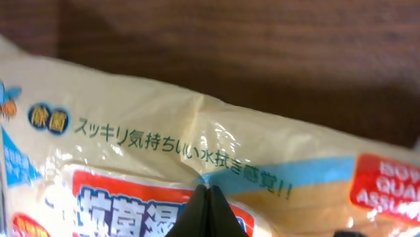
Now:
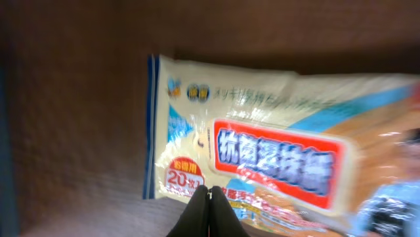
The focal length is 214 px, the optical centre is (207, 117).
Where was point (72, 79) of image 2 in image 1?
out of view
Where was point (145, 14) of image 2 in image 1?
out of view
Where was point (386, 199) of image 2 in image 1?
out of view
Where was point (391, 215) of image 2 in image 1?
out of view
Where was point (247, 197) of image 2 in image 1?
out of view
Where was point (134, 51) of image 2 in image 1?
out of view
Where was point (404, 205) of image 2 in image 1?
out of view
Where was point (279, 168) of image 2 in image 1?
out of view
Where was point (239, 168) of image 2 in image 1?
out of view
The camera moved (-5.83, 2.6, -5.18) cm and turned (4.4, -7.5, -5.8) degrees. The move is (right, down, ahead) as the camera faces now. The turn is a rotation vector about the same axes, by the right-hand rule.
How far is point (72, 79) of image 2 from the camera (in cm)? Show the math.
Match in image 1: out of view, so can't triangulate
Depth by eye ≈ 26.3 cm
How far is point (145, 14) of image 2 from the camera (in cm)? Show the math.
Match in image 1: out of view, so can't triangulate
Depth by eye ≈ 20.7 cm
